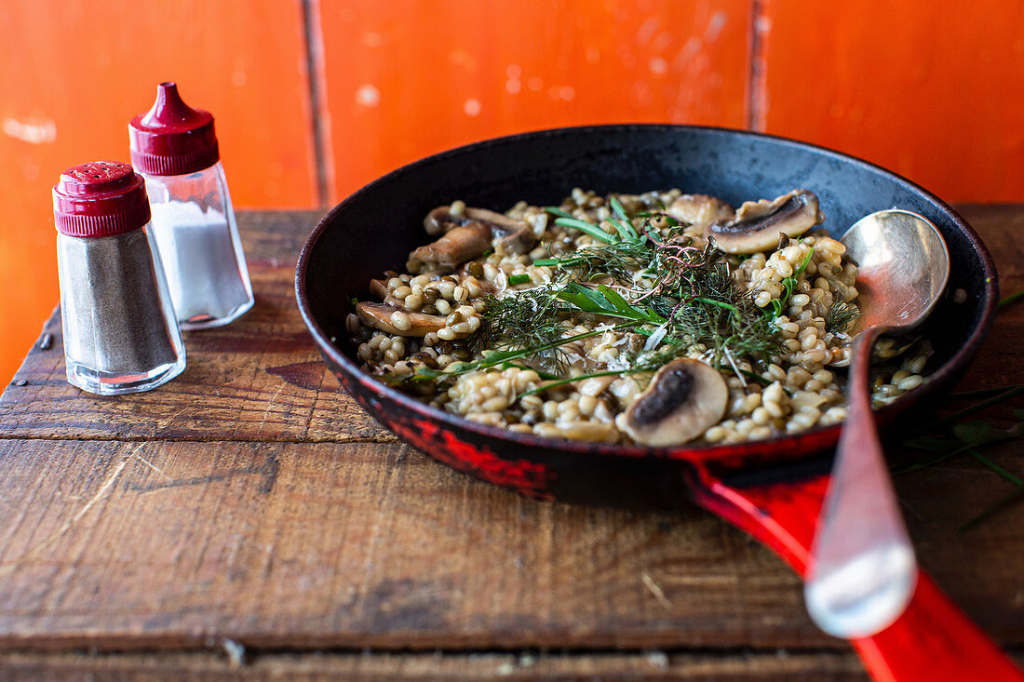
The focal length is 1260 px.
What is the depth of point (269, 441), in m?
0.475
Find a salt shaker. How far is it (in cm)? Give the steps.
Location: (192, 210)
Endpoints: (161, 83), (218, 325)
Size in pixels = √((218 − 161)² + (325 − 83)²) = 249 px
Real size ≈ 10.6 cm
Depth = focal length × real size / size in pixels = 1260 × 10.6 / 249 = 53.6 cm
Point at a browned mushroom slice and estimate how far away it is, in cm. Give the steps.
Location: (767, 222)
Endpoints: (715, 240), (817, 205)
Size in pixels = √((817 − 715)² + (240 − 205)²) = 108 px
Real size ≈ 4.5 cm
Depth = focal length × real size / size in pixels = 1260 × 4.5 / 108 = 52.5 cm
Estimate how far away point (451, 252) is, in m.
0.533
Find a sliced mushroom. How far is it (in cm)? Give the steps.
Location: (491, 220)
Endpoints: (425, 218), (535, 238)
Size in pixels = √((535 − 425)² + (238 − 218)²) = 112 px
Real size ≈ 5.0 cm
Depth = focal length × real size / size in pixels = 1260 × 5.0 / 112 = 56.2 cm
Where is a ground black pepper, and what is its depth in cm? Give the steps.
Location: (114, 304)
Endpoints: (96, 237), (132, 370)
Size in pixels = √((132 − 96)² + (370 − 237)²) = 138 px
Real size ≈ 5.3 cm
Depth = focal length × real size / size in pixels = 1260 × 5.3 / 138 = 48.4 cm
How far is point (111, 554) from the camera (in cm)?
42.6
